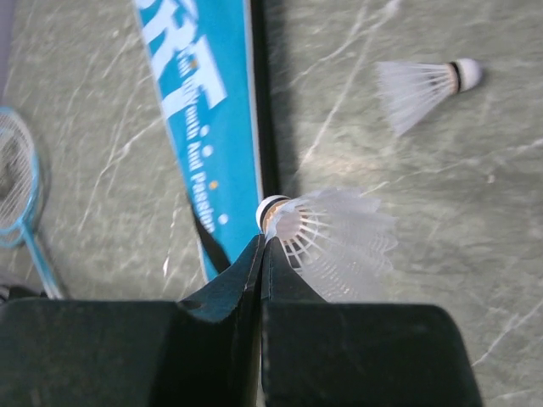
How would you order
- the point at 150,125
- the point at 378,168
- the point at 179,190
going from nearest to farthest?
the point at 378,168
the point at 179,190
the point at 150,125

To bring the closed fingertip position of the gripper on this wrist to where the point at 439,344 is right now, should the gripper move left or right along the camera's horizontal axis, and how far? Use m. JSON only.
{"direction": "right", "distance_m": 0.020}

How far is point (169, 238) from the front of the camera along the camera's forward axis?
0.435m

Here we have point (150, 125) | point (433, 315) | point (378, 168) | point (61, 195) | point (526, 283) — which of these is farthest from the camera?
point (61, 195)

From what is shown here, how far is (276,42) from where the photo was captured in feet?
1.224

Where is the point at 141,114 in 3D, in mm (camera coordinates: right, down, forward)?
(-193, -123, 469)

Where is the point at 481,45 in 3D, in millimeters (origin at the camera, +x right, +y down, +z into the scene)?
(173, -133, 280)

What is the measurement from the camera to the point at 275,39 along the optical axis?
374mm

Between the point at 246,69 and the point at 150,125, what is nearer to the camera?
the point at 246,69

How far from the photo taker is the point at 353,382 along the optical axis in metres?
0.029

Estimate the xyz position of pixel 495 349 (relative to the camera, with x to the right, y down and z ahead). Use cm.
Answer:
(17.6, 12.0, 26.7)

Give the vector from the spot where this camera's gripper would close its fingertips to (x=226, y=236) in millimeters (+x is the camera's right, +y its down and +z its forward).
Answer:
(-50, 20, 211)

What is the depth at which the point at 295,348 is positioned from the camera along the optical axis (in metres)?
0.031

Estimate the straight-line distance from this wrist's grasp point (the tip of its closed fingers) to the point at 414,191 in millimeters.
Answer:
200

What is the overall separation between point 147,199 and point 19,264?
1.146 ft

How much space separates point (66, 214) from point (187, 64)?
0.337m

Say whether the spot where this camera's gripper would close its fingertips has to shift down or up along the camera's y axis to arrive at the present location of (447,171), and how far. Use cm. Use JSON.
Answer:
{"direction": "up", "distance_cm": 4.5}

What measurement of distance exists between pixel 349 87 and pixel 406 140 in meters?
0.079

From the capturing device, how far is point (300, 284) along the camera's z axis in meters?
0.089

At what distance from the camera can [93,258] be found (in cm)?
50.5

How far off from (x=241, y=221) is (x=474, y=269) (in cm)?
21.8

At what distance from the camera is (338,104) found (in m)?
0.337

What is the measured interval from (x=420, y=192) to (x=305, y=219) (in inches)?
6.10

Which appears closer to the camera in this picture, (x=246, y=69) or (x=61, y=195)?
(x=246, y=69)

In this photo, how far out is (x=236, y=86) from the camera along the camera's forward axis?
0.345 metres

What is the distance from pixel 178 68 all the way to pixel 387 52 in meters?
0.245

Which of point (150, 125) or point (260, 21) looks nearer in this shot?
point (260, 21)
